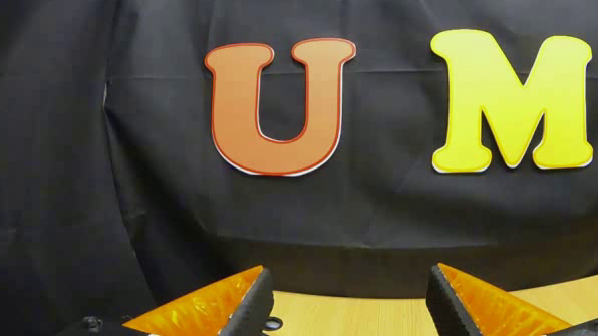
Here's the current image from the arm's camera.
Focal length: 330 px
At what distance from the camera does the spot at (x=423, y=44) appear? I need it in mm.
526 mm

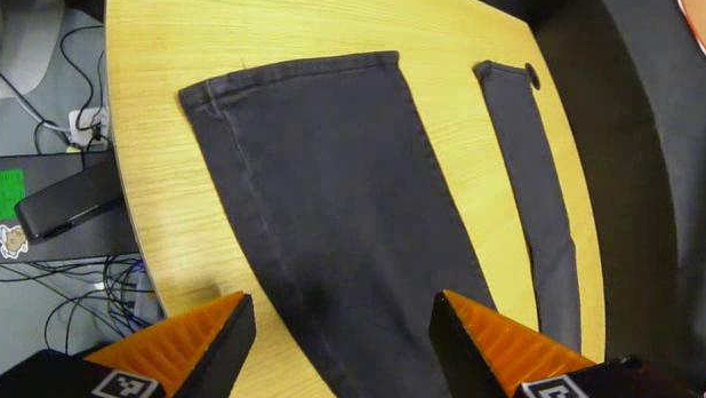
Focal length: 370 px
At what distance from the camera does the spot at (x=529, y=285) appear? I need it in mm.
382 mm

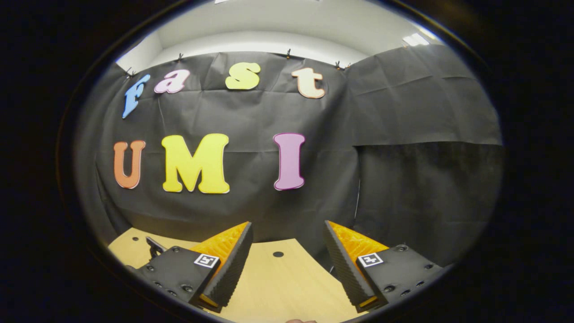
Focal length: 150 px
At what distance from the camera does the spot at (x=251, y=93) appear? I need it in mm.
732 mm

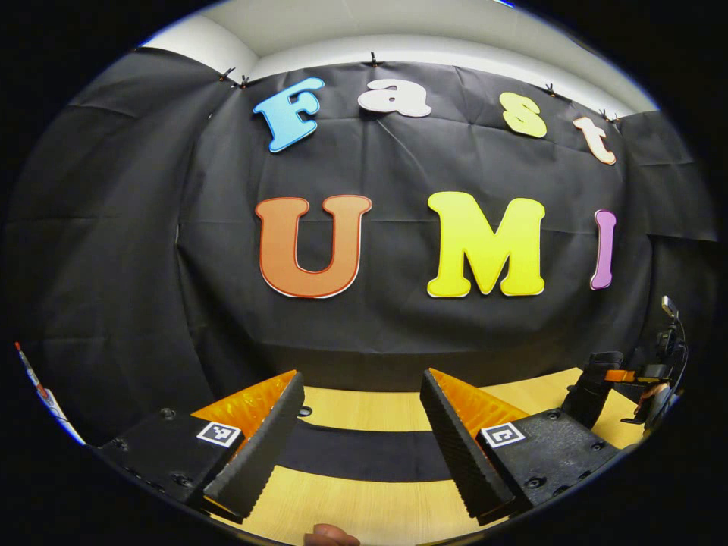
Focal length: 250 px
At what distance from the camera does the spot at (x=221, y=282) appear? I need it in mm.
621 mm

